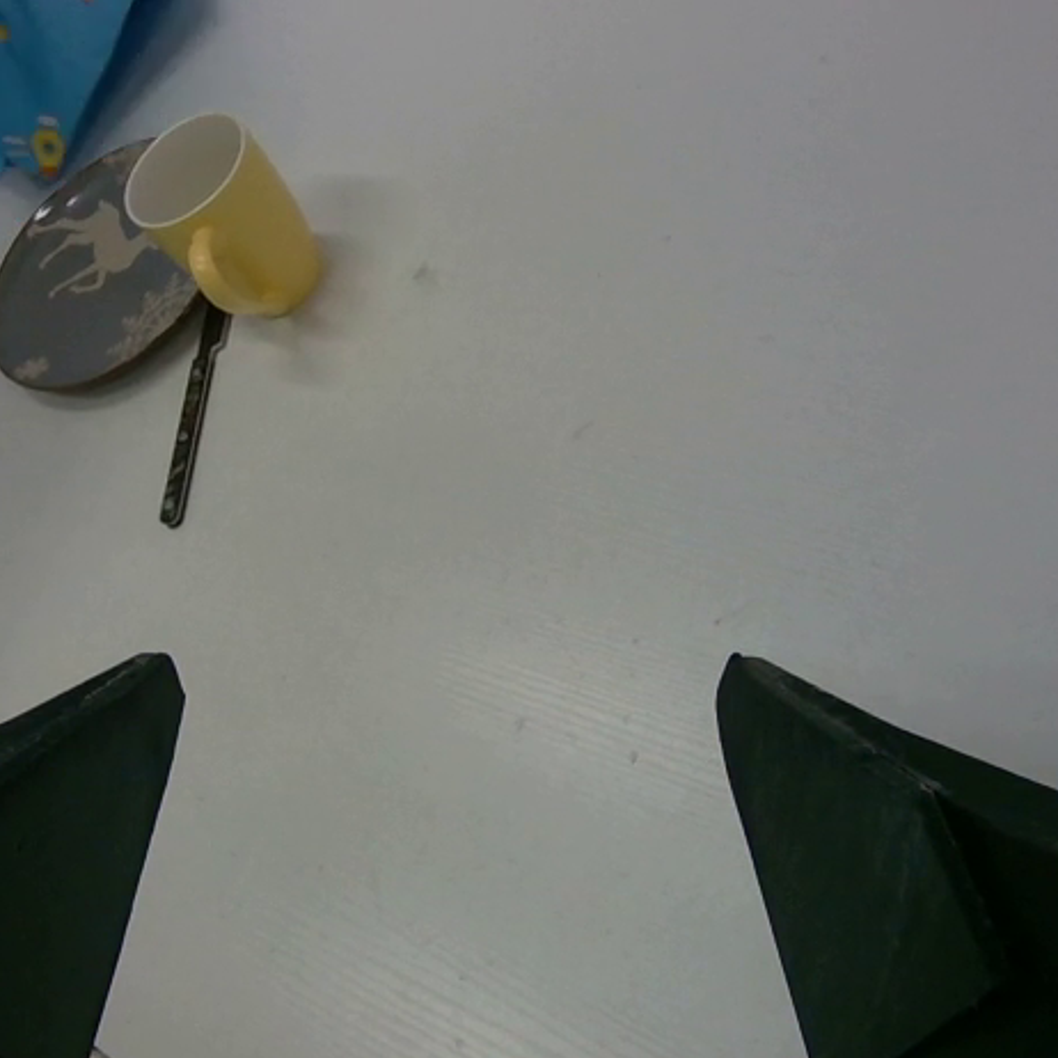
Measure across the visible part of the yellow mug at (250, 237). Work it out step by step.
Physical size ~ 11.8 cm
Edges: (157, 141), (305, 294)
Apparent size = sqrt((305 - 157)**2 + (294 - 141)**2) = 213 px
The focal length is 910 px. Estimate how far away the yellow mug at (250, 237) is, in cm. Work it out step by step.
Depth = focal length * physical size / apparent size = 910 * 11.8 / 213 = 50.4 cm
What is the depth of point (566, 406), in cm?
45.4
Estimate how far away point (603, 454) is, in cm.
43.6
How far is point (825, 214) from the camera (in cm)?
43.8
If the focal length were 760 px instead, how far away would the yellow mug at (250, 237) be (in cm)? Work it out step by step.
Depth = focal length * physical size / apparent size = 760 * 11.8 / 213 = 42.1 cm
